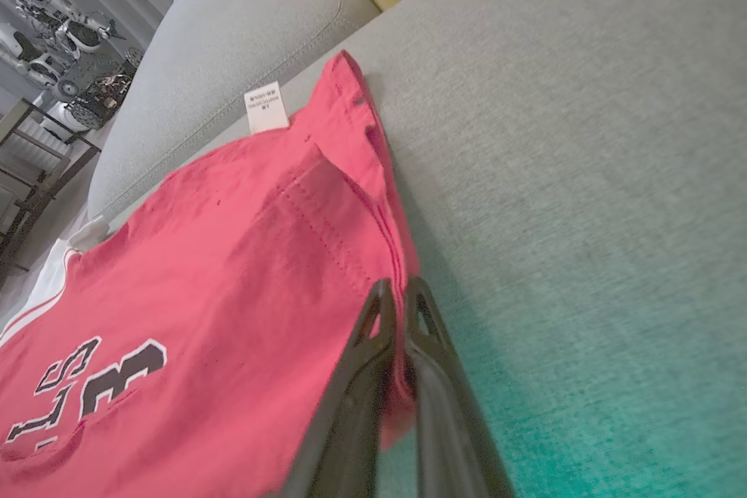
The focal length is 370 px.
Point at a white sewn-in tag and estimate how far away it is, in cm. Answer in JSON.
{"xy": [265, 106], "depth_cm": 24.7}
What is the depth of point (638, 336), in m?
0.10
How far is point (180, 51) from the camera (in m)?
0.63
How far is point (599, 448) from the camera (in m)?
0.10
